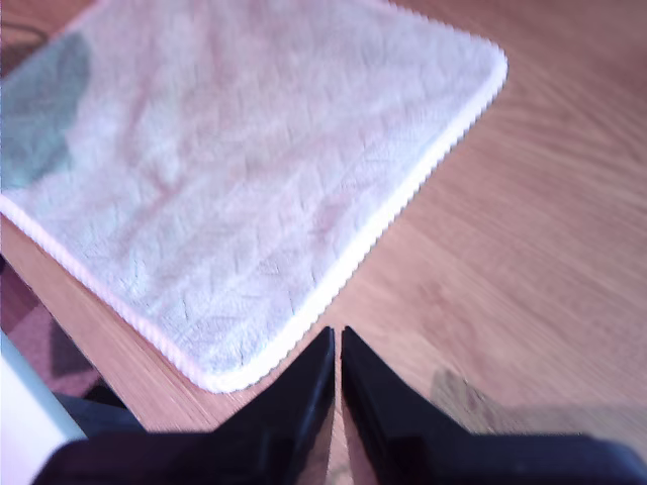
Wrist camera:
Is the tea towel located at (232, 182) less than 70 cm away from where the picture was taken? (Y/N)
Y

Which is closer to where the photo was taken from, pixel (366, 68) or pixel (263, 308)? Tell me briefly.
Pixel (263, 308).

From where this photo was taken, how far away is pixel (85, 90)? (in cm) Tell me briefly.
About 31.8 cm.

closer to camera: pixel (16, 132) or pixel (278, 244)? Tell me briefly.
Closer: pixel (278, 244)

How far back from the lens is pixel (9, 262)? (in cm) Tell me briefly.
Somewhere near 27.8 cm.

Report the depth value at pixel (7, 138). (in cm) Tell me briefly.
It's roughly 31.0 cm from the lens.

